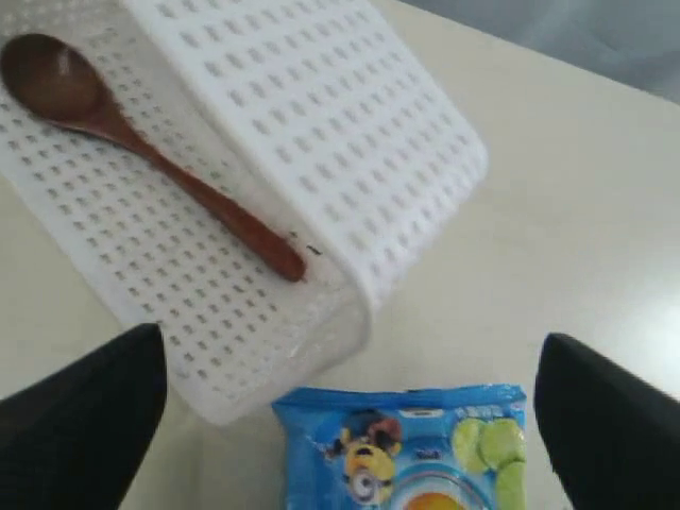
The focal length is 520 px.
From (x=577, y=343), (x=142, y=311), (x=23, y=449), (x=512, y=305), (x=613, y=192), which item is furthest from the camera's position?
(x=613, y=192)

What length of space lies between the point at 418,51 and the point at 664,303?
10.18 inches

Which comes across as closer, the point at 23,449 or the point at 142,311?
the point at 23,449

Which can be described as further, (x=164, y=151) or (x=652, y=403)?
(x=164, y=151)

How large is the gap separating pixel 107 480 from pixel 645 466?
9.1cm

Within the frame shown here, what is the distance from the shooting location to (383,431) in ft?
0.706

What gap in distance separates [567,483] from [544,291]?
25.2cm

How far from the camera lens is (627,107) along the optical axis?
1.566 ft

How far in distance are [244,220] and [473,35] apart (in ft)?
0.880

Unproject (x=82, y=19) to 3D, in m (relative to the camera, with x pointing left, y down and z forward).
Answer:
(0.138, -0.116, 0.286)

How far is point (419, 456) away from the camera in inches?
8.44

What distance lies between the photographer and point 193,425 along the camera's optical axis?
8.91 inches

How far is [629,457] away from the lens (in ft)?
0.282

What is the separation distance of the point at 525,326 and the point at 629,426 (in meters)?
0.249

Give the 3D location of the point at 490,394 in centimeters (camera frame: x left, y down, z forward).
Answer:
(-6.8, 7.2, 23.6)

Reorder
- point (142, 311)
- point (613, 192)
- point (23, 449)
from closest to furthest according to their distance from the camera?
point (23, 449) < point (142, 311) < point (613, 192)

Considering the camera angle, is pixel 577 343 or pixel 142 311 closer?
pixel 577 343

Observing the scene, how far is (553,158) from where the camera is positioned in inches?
15.85

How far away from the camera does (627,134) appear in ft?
1.508

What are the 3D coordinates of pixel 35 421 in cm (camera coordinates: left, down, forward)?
(4.3, 2.6, 7.5)

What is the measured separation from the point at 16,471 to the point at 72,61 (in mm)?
253

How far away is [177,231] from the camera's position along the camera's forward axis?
258mm

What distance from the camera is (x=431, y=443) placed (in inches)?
8.56
